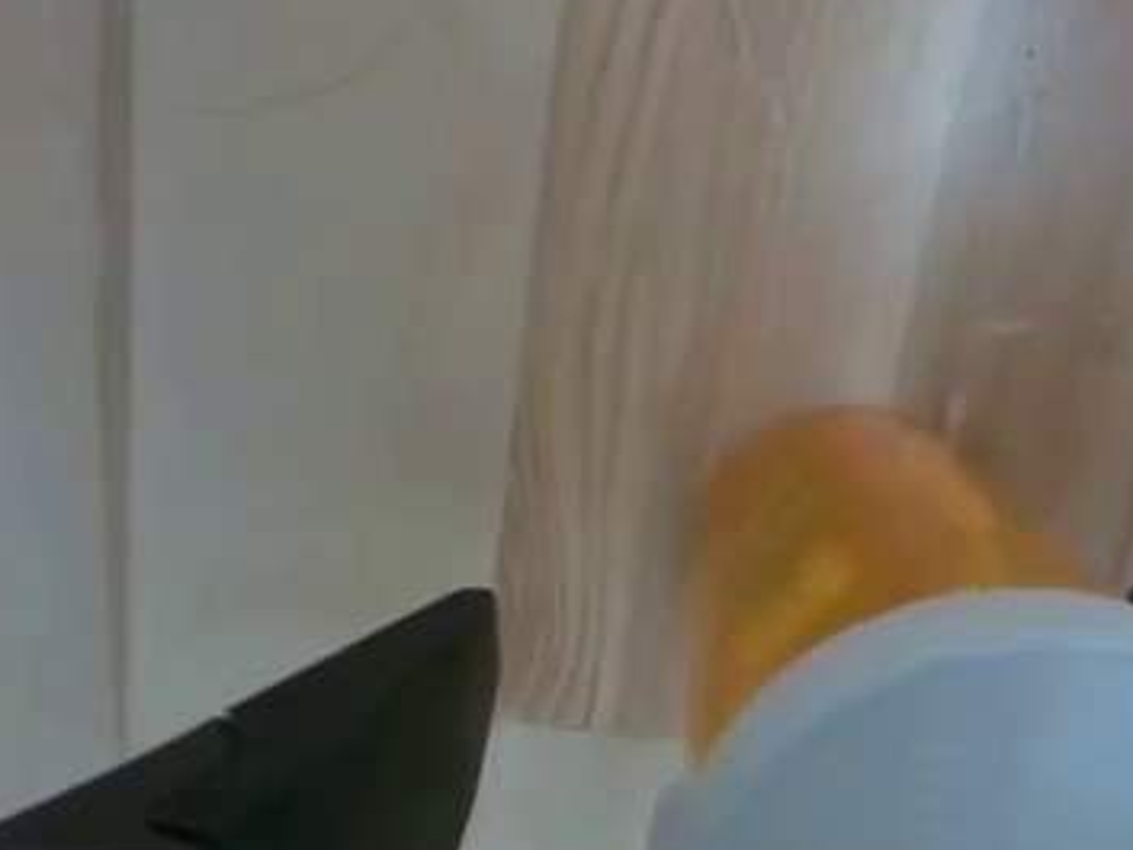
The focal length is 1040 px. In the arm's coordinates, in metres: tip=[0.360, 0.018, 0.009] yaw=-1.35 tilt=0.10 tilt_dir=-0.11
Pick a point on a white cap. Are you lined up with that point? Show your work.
White cap: pixel (1006, 822)
Spot straight below the gripper: (814, 625)
Error right in the picture ≈ 0.005 m
Error up in the picture ≈ 0.009 m, ignoring height (the point only appears below the landing spot because of the viewpoint)
Picture right, in the arm's axes = (cos(yaw), sin(yaw)) = (cos(-1.35), sin(-1.35)) = (0.219, -0.976)
Picture up, in the arm's axes = (-sin(yaw), cos(yaw)) = (0.976, 0.219)
Move = error right × picture right + error up × picture up = 0.005 × (0.219, -0.976) + 0.009 × (0.976, 0.219) = (0.010, -0.003) m
Target = tip + move = (0.360, 0.018) + (0.010, -0.003) = (0.370, 0.015) m
Length of the move = √(0.010² + (-0.003)²) = 0.010 m
Lined up (within 0.02 m)? 0.010 < 0.02, so yes
